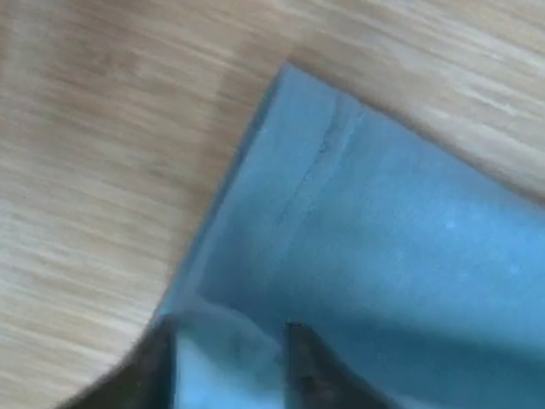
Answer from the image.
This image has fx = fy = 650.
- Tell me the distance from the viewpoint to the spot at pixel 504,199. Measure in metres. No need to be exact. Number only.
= 0.19
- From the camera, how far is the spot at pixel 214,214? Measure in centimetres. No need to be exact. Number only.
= 19
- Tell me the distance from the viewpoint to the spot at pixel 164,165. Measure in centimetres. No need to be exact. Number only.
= 18
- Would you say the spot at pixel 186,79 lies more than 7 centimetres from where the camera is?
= Yes.
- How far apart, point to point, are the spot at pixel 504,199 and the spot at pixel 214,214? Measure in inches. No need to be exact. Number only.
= 3
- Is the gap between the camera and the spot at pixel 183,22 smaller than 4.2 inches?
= No.
